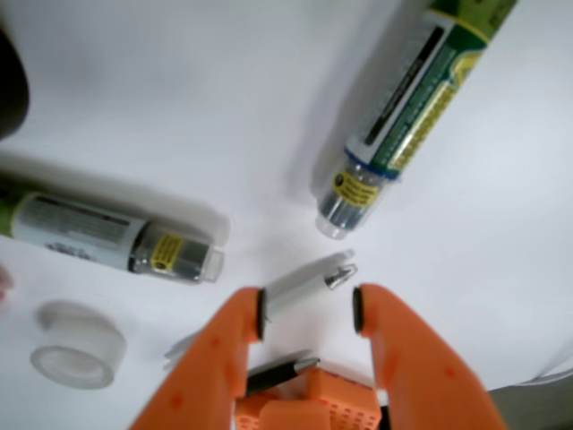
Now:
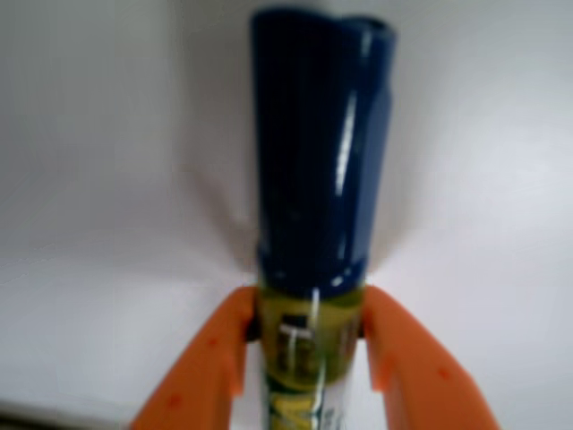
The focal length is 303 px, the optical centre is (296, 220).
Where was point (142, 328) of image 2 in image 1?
[237, 75]
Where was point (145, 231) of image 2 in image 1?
out of view
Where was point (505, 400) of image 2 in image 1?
[523, 197]
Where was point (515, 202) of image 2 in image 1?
out of view
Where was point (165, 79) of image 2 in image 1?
out of view
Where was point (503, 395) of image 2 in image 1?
[522, 190]
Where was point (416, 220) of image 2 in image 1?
out of view
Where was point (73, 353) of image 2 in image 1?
[172, 106]
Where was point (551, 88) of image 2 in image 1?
out of view
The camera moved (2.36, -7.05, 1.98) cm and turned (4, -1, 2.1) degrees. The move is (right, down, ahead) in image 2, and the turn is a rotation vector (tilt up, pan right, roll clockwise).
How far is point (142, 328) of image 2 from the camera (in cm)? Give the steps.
Match in image 1: (237, 75)
Lens distortion: small
Without the rotation = (237, 75) rotated by (-4, 1, -2.1) degrees = (239, 103)
Parallax in y = 103 - 328 = -225 px
Pixels from centre = 103 - 220 = -117 px
Depth = (focal length × move down - pixels from centre × move ahead) / parallax = (303 × (-7.05) - (-117) × 1.98) / (-225) = (-2136.15 - (-231.66)) / (-225) = -1904.49 / (-225) = 8.5 cm
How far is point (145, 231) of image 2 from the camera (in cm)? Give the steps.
Match in image 1: out of view, so can't triangulate
Depth by eye ≈ 7.4 cm
